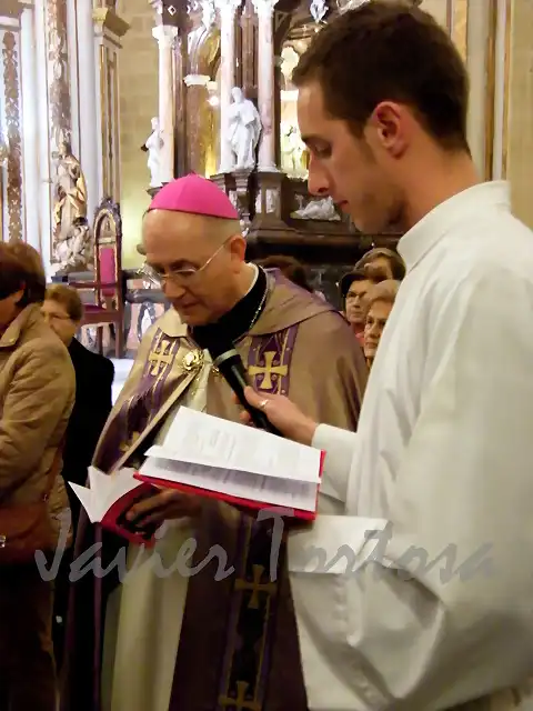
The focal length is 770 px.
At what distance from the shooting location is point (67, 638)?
2.33 meters

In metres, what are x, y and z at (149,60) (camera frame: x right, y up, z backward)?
(-2.19, 5.52, -14.33)

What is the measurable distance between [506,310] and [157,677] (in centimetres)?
168

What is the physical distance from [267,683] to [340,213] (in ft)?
28.8

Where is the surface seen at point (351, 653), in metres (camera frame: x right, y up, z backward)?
(0.12, -0.40, -1.04)

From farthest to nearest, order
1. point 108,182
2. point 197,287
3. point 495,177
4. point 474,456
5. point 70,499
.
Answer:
point 108,182 > point 495,177 > point 70,499 > point 197,287 > point 474,456

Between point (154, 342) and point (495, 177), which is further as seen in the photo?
point (495, 177)

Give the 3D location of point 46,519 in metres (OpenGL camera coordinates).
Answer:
(-0.76, -0.56, -2.63)

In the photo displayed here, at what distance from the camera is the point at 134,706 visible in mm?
2123

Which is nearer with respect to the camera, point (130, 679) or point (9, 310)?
point (130, 679)

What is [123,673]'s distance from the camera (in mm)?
2135

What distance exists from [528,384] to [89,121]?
41.3 ft

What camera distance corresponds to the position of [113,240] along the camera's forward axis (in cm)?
1108

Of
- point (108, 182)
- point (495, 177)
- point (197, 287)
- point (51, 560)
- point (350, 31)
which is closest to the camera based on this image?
point (350, 31)

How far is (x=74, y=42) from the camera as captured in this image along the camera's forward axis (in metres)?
12.4

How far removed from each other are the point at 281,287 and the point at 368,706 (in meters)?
1.51

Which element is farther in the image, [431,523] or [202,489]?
[202,489]

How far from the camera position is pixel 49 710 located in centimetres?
275

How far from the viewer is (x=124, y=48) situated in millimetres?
14156

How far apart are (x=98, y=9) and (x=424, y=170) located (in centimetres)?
1278

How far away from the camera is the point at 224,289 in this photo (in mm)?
2184

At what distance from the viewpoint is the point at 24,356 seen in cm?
264

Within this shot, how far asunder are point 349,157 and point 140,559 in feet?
4.80
